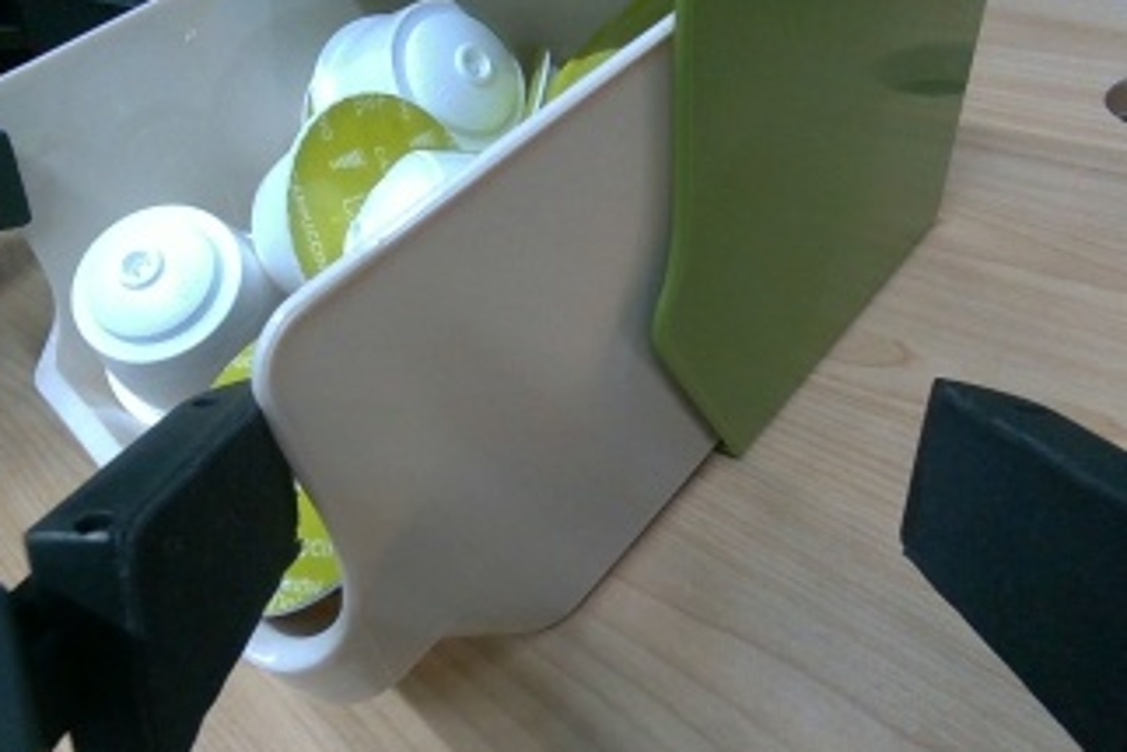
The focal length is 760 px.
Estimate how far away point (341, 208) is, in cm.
15.1
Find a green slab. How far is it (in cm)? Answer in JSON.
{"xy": [820, 50], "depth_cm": 13.9}
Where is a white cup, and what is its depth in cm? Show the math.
Location: (176, 299)
Edges: (92, 348), (250, 250)
Apparent size = √((250 - 92)² + (348 - 250)²) = 186 px
Actual size ≈ 3.8 cm
Depth = focal length · actual size / apparent size = 760 · 3.8 / 186 = 15.5 cm
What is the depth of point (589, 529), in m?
0.160
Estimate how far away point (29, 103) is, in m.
0.164
